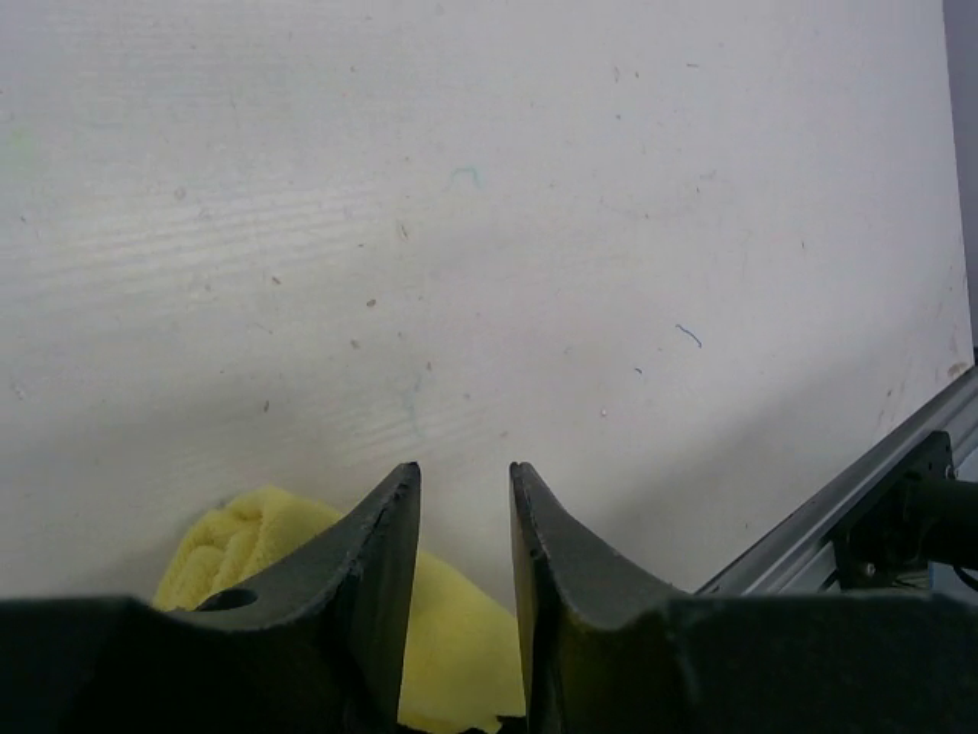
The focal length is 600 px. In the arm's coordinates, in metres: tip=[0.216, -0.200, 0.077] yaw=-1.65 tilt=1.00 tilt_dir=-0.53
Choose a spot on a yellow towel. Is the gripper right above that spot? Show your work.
Yellow towel: pixel (463, 681)
Going straight down, the gripper lands at: (359, 444)
Offset right in the image: about 0.025 m
Offset up in the image: about -0.077 m
Image right, in the arm's axes = (cos(yaw), sin(yaw)) = (cos(-1.65), sin(-1.65)) = (-0.079, -0.997)
Image up, in the arm's axes = (-sin(yaw), cos(yaw)) = (0.997, -0.079)
Move = offset right * image right + offset up * image up = 0.025 * (-0.079, -0.997) + (-0.077) * (0.997, -0.079) = (-0.079, -0.019) m
Target = tip + move = (0.216, -0.200) + (-0.079, -0.019) = (0.137, -0.219) m
Distance to move = sqrt((-0.079)^2 + (-0.019)^2) = 0.081 m
Lined up (within 0.02 m)? 0.081 >= 0.02, so no
